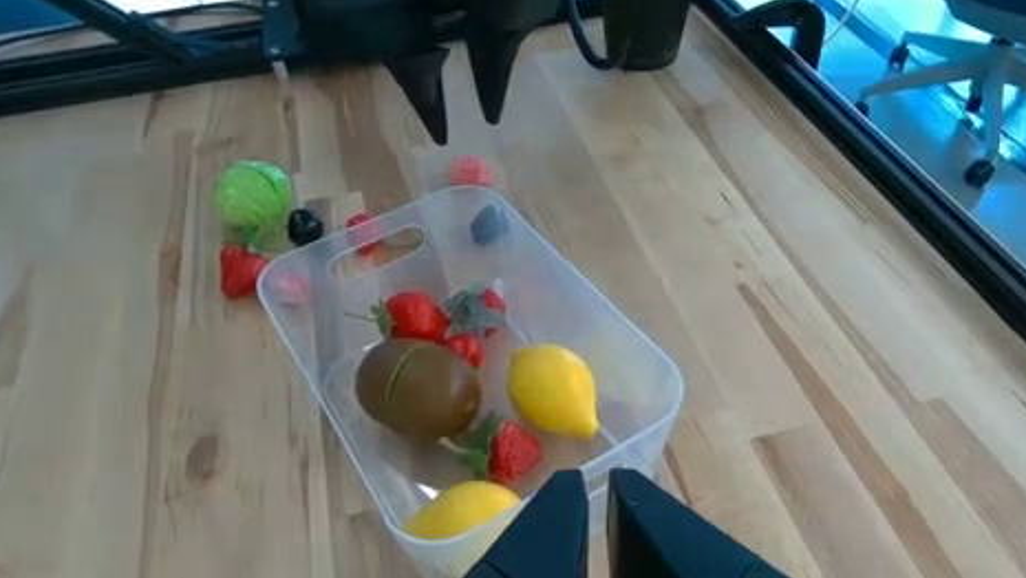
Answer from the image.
If the image were flipped left-to-right, on which side of the brown fruit at [415, 384] would the strawberry at [239, 263] be, right or left?
right
If a vertical crop line were drawn between the brown fruit at [415, 384] and the strawberry at [239, 263], which side, left or right, should you keep to retain the brown fruit at [415, 384]?
right
